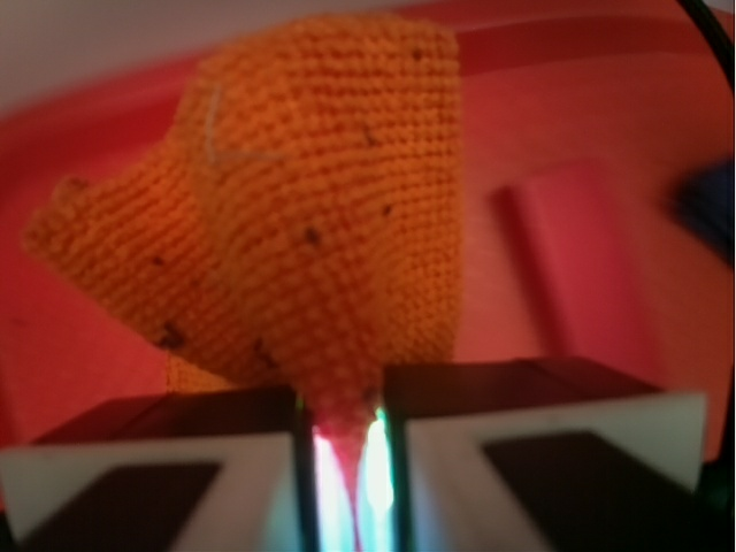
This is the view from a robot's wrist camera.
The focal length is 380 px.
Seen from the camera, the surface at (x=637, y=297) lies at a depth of 12.3 centimetres.
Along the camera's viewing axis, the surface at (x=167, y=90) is 12.3 centimetres out.
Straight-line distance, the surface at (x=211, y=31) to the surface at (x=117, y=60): 3.4 centimetres.
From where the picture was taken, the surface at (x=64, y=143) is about 12.5 centimetres away.
